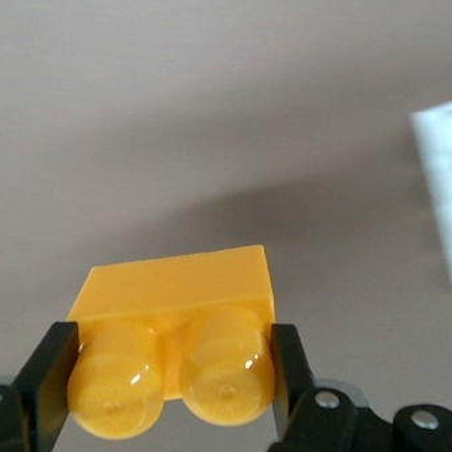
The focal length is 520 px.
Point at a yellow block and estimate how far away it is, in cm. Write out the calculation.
Position in the image: (177, 327)
Opposite edges: (79, 354), (268, 332)
Span in pixels = sqrt((268 - 79)^2 + (354 - 332)^2) = 190 px
Physical span: about 5.4 cm
Depth = focal length * physical span / span in pixels = 520 * 5.4 / 190 = 14.8 cm
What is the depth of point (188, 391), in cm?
14.1
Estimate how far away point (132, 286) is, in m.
0.17
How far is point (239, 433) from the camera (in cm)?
37.6
